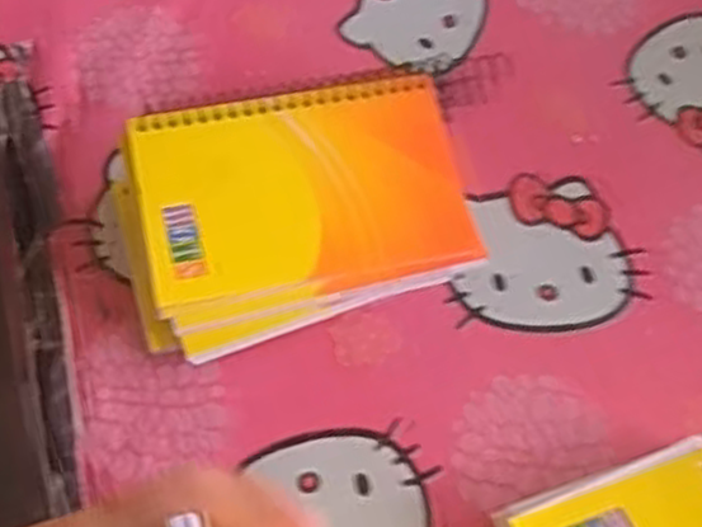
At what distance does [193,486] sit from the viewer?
11.51 inches

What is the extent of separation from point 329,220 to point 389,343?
5.7cm

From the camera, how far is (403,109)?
0.402 metres

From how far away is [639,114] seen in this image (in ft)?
1.549

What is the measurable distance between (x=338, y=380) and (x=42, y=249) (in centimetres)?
13.5

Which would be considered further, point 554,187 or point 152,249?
point 554,187

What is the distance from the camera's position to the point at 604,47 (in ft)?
1.612

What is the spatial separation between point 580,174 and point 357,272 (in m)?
0.129

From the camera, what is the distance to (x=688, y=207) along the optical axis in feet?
1.472

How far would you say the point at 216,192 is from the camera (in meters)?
0.378

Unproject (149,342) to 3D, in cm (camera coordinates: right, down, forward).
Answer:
(-8.2, 3.1, 38.1)

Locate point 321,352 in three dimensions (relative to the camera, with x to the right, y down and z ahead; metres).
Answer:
(-0.013, 0.035, 0.391)

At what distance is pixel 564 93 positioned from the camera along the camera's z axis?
1.549ft

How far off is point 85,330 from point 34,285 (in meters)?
0.031

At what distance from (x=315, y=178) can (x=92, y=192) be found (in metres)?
0.104

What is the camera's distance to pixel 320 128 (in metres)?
0.393

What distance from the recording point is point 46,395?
369 mm

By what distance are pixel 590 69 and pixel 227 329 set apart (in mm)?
233

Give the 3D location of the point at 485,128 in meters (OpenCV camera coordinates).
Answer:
(0.061, -0.064, 0.450)
